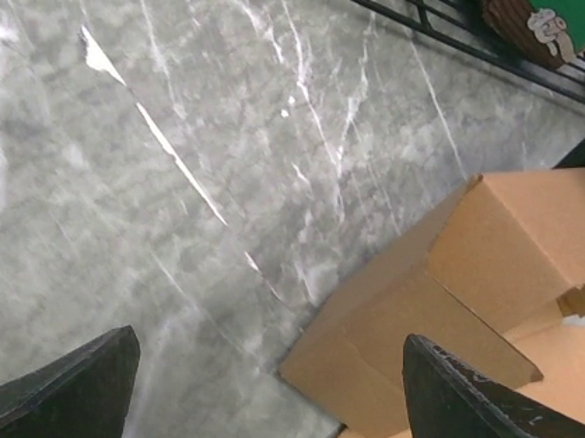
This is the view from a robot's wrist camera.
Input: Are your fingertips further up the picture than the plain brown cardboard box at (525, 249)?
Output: No.
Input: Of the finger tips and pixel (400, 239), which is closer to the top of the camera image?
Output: Pixel (400, 239).
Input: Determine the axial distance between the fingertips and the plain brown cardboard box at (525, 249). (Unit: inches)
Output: 1.4
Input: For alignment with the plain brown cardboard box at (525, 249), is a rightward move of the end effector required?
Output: Yes.
